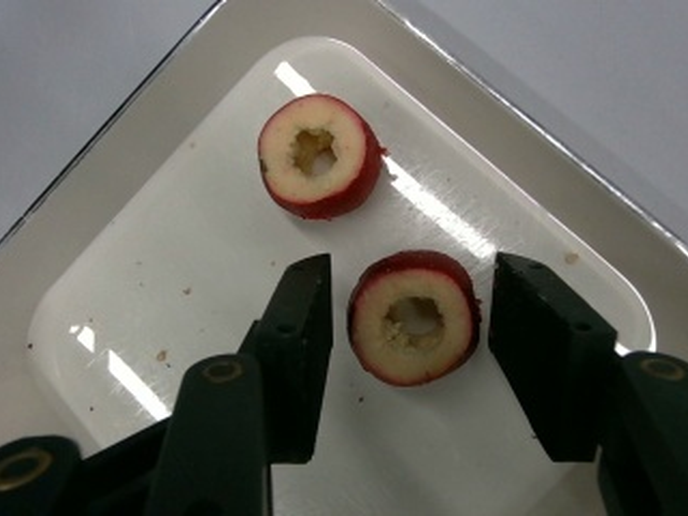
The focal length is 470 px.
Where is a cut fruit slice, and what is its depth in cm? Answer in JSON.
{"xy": [413, 306], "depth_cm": 10.2}
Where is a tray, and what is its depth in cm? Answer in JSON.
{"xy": [119, 289], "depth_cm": 13.4}
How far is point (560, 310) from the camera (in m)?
0.072
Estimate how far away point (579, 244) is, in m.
0.114
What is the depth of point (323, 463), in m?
0.119
